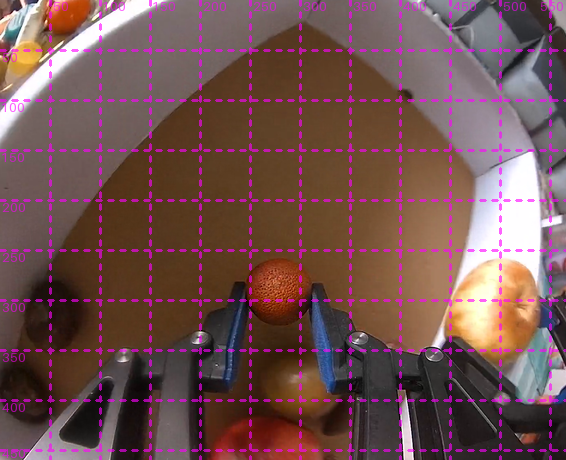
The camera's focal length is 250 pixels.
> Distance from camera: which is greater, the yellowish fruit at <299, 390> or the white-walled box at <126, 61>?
yellowish fruit
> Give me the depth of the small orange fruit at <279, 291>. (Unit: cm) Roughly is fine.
11
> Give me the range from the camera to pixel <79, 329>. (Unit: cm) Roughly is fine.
10
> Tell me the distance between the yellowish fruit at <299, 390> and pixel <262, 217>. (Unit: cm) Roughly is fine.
10
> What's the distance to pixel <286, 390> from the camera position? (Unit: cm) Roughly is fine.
11
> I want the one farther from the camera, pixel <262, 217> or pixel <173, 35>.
pixel <262, 217>
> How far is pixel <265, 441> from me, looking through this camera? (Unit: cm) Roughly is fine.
9
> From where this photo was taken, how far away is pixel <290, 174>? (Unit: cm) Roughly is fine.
16
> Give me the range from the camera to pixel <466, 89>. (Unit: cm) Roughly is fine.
17
